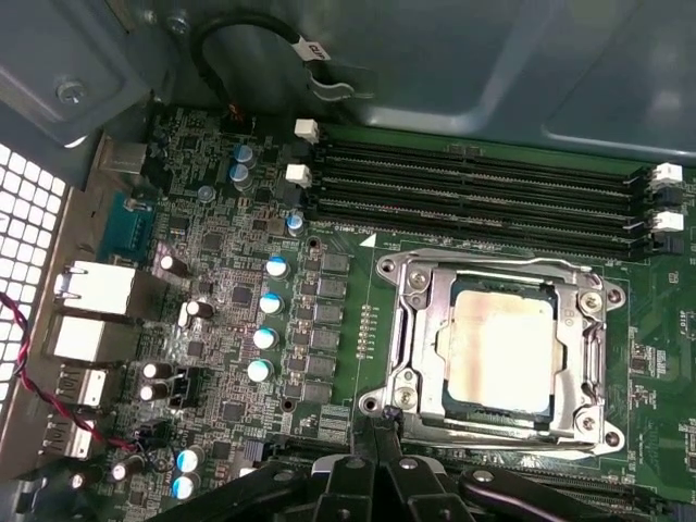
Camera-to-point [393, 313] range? About 7.0 inches
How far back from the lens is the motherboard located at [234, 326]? About 7.0 inches
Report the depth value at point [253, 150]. About 7.7 inches
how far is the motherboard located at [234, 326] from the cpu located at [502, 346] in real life About 4.2 inches
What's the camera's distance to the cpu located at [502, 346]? About 6.6 inches
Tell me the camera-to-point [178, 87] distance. About 7.2 inches
